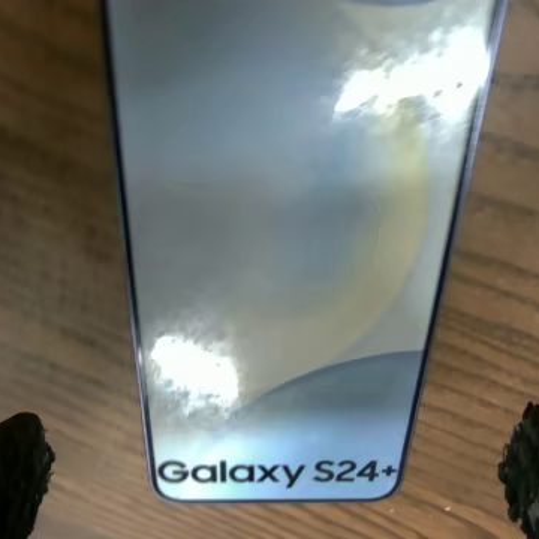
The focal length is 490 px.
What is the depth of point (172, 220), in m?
0.109
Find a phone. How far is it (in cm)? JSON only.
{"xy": [300, 104], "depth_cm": 9.9}
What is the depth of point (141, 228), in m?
0.109
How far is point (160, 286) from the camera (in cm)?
11.6
